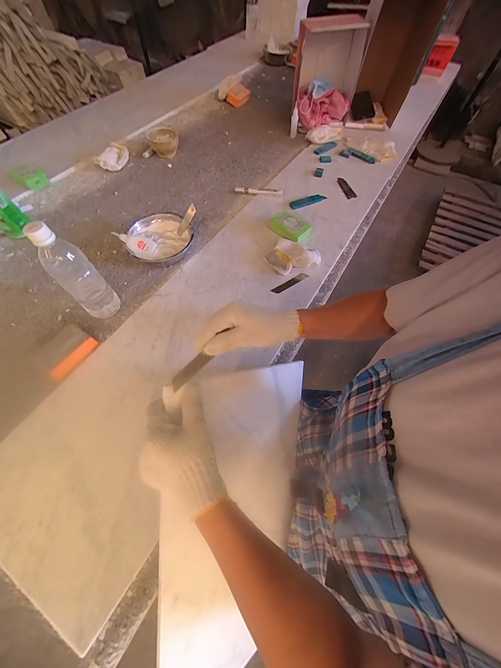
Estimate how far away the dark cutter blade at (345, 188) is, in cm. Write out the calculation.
Edge pixels: (338, 177), (352, 198)
Real span ≈ 7.9 cm
Span in pixels = √((352 − 338)² + (198 − 177)²) = 25 px
Focal length ≈ 240 px
Distance from the camera = focal length × real span ÷ span in pixels = 240 × 7.9 ÷ 25 = 75.8 cm
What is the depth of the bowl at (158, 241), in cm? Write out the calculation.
Edge pixels: (125, 237), (193, 237)
Real span ≈ 16.6 cm
Span in pixels = 193 − 125 = 68 px
Distance from the camera = focal length × real span ÷ span in pixels = 240 × 16.6 ÷ 68 = 58.6 cm
